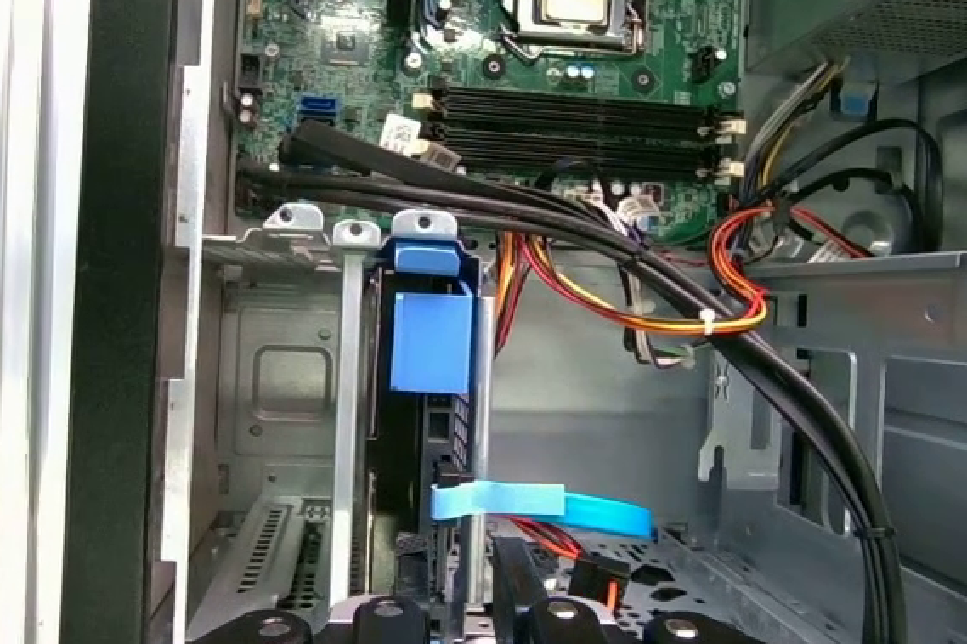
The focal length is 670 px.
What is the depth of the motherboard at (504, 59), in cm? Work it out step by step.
Actual size ~ 24.5 cm
Edges: (239, 57), (738, 62)
Apparent size = sqrt((738 - 239)**2 + (62 - 57)**2) = 499 px
Distance from the camera = focal length * actual size / apparent size = 670 * 24.5 / 499 = 32.9 cm
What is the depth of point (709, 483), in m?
0.350
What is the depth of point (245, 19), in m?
0.312
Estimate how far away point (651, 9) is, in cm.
33.1
